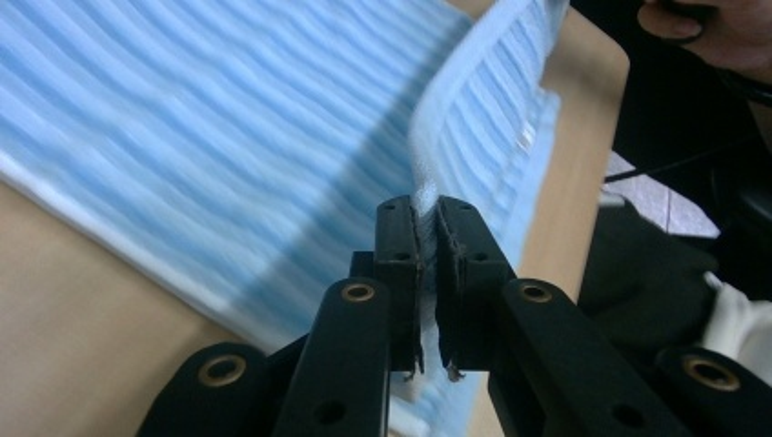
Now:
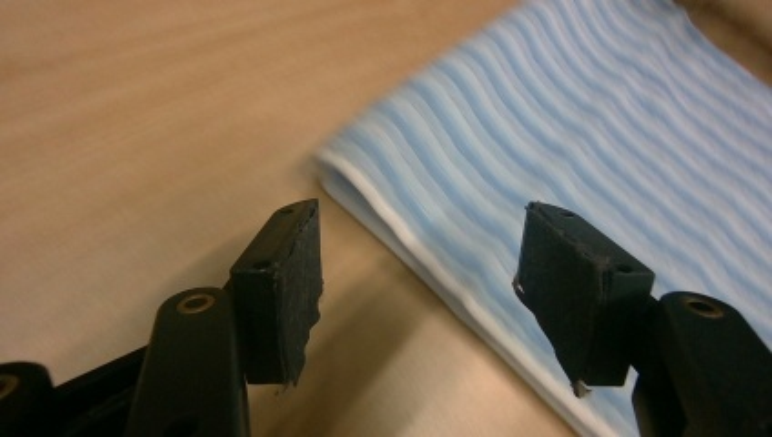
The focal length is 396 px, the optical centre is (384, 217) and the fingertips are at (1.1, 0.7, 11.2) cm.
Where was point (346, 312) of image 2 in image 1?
out of view
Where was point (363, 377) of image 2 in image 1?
out of view
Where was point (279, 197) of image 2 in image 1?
out of view
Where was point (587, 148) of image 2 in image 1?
[247, 58]
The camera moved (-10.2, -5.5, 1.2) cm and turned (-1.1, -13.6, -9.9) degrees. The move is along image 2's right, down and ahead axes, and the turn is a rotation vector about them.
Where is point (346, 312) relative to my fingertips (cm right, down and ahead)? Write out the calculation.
Same point in image 1: out of view, so can't triangulate
Depth by eye ≈ 12.7 cm
Right of the camera = (x − centre x) × depth ÷ focal length = (346 − 384) × 12.7 ÷ 396 = -1.2 cm
Down from the camera = (y − centre y) × depth ÷ focal length = (312 − 217) × 12.7 ÷ 396 = 3.0 cm
Offset = (right, down, depth) − fingertips = (-1.2, 3.0, 12.7) − (1.1, 0.7, 11.2) = (-2.3, 2.3, 1.5) cm
Is that point where the fingertips would close? no
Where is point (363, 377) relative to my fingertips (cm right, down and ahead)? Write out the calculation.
Same point in image 1: out of view, so can't triangulate
Depth by eye ≈ 12.0 cm
Right of the camera = (x − centre x) × depth ÷ focal length = (363 − 384) × 12.0 ÷ 396 = -0.6 cm
Down from the camera = (y − centre y) × depth ÷ focal length = (377 − 217) × 12.0 ÷ 396 = 4.8 cm
Offset = (right, down, depth) − fingertips = (-0.6, 4.8, 12.0) − (1.1, 0.7, 11.2) = (-1.7, 4.1, 0.8) cm
Is that point where the fingertips would close? no
